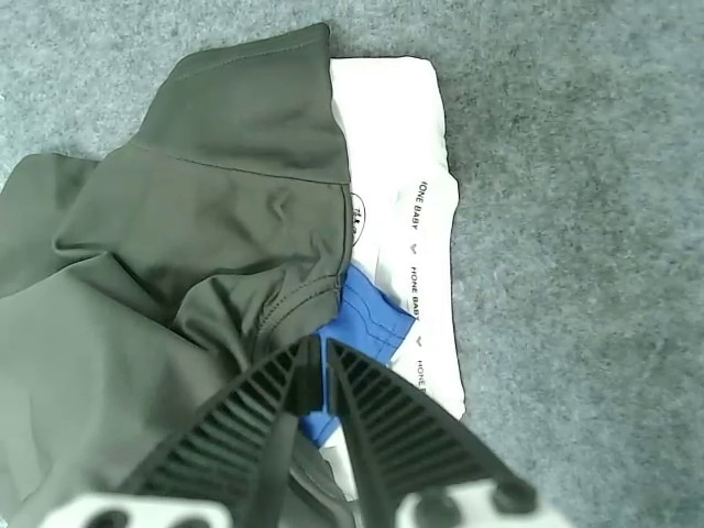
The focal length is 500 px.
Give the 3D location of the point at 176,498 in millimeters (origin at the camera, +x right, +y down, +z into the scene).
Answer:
(-27, 36, 77)

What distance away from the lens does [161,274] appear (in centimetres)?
26.8

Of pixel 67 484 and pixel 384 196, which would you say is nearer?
pixel 67 484

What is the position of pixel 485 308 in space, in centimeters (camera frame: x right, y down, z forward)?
(7.1, 2.3, 26.0)

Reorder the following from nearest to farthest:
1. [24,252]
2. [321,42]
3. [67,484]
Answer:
1. [67,484]
2. [321,42]
3. [24,252]

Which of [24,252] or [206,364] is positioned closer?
[206,364]

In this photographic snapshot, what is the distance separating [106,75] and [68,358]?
16.7 centimetres

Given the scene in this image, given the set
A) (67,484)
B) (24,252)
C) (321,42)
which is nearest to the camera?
(67,484)

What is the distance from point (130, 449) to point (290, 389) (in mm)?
135

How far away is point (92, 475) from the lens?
0.674 ft

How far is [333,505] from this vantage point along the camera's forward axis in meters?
0.24

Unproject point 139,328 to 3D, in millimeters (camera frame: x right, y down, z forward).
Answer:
(-99, 29, 233)

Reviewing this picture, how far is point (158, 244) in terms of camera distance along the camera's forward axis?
26.4cm

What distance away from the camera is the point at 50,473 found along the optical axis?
0.21 meters

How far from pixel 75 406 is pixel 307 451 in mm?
108

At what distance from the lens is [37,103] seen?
0.30 m

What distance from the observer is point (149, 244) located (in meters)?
0.27

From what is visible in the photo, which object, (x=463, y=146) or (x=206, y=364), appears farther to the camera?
(x=463, y=146)

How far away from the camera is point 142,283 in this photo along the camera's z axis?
26.9 centimetres

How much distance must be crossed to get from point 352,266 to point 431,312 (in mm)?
48

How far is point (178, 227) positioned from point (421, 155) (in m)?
0.13

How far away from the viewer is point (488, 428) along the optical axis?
10.31 inches

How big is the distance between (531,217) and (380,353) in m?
0.10
